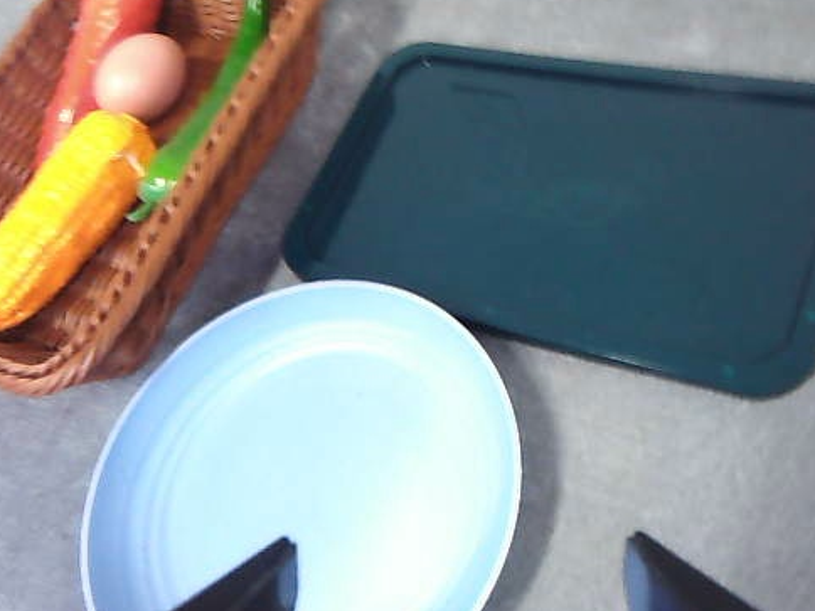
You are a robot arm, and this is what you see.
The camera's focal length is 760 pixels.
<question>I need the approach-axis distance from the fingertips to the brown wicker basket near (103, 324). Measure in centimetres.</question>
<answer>21.8 cm</answer>
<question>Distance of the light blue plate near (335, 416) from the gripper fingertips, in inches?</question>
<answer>9.5 in</answer>
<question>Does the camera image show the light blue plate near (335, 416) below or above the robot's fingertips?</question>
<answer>Above</answer>
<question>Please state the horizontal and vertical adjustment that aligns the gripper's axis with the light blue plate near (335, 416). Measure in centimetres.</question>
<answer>5.9 cm left; 7.5 cm down</answer>
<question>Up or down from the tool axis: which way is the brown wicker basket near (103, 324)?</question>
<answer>Down</answer>
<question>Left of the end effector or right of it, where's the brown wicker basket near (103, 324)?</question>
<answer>Left</answer>
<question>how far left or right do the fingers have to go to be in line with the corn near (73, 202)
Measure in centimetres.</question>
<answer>19.9 cm left</answer>
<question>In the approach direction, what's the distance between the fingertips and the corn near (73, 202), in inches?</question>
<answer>11.6 in</answer>
